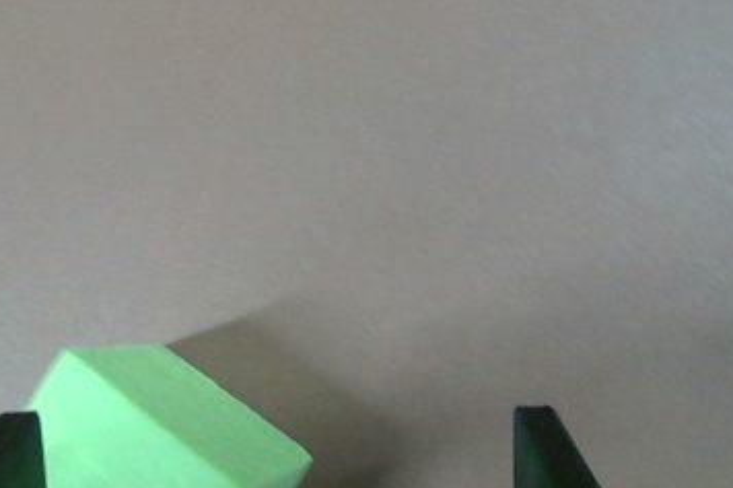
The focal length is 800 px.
Input: Which way, and how far, should the hand shift sideways to be centered on the green block in millimetres?
Output: left 28 millimeters
Input: Check the wrist cam and decide if the hand goes up or down to aim at the green block.
Output: down
Input: What is the depth gap between the gripper fingertips and the green block, along the approach direction only in millimetres?
Output: about 23 millimeters
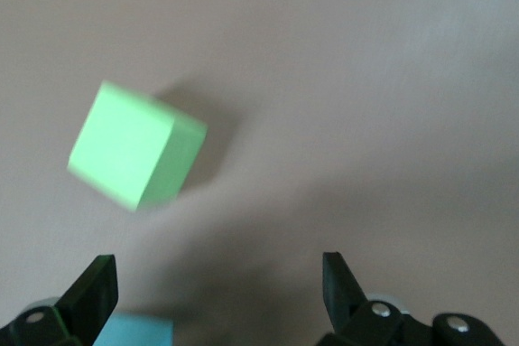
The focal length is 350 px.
Input: Which way, and how far, should the hand shift sideways to be centered on the green block in millimetres?
Output: left 57 millimeters
Input: Check the wrist cam and decide if the hand goes up or down to aim at the green block.
Output: up
Input: What is the depth gap between the gripper fingertips and the green block, along the approach direction only in millimetres?
Output: about 63 millimeters
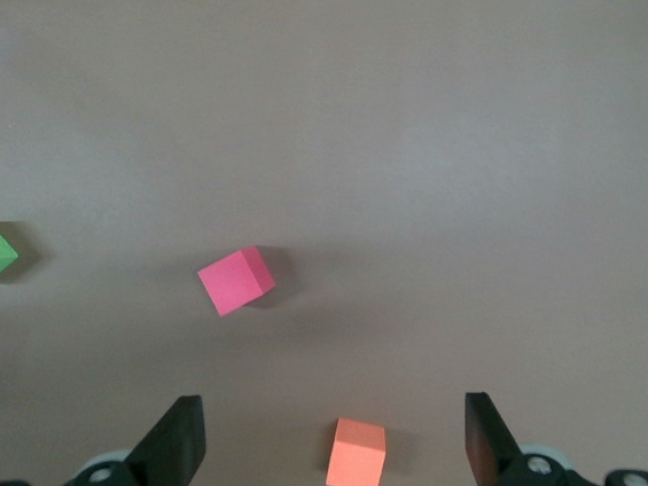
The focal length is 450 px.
Input: Which way, and how far, should the hand shift sideways to be centered on the cube located at <239, 279> in millimetres?
Output: left 131 millimeters
Input: What is the depth gap between the gripper fingertips and the cube located at <239, 279>, along the approach direction only in millimetres?
Output: about 347 millimeters
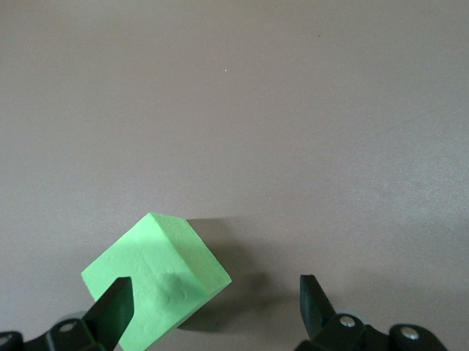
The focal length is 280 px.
Input: Which way, and how far, should the hand shift sideways to be centered on the green block in millimetres?
Output: left 23 millimeters
